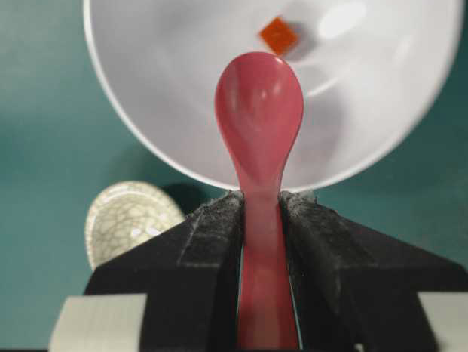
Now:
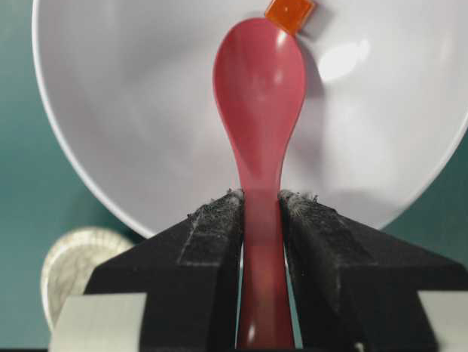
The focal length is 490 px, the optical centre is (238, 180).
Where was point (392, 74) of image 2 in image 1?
[392, 36]
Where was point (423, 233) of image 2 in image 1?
[425, 185]
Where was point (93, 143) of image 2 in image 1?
[136, 97]
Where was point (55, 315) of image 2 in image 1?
[97, 261]
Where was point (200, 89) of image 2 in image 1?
[226, 57]
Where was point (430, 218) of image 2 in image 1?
[431, 171]
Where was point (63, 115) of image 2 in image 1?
[112, 73]
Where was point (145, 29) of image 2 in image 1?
[180, 4]
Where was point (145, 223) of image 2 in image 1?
[180, 164]
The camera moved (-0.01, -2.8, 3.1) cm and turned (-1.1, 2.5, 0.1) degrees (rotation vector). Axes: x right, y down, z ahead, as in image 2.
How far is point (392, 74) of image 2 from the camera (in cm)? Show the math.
In image 1: (392, 36)
Lens distortion: small
Without the rotation = (392, 36) rotated by (1.1, -2.5, -0.1) degrees = (369, 27)
Shift in y = 27 - 74 = -47 px
Pixels from centre = 27 - 180 = -153 px
Depth = (focal length × move down - pixels from centre × move ahead) / shift = (490 × (-2.8) - (-153) × 3.1) / (-47) = (-1372 - (-474.3)) / (-47) = -897.7 / (-47) = 19.1 cm
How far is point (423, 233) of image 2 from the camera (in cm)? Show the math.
In image 1: (425, 185)
Lens distortion: small
Without the rotation = (425, 185) rotated by (1.1, -2.5, -0.1) degrees = (401, 175)
Shift in y = 175 - 233 = -58 px
Pixels from centre = 175 - 180 = -5 px
Depth = (focal length × move down - pixels from centre × move ahead) / shift = (490 × (-2.8) - (-5) × 3.1) / (-58) = (-1372 - (-15.5)) / (-58) = -1356.5 / (-58) = 23.4 cm
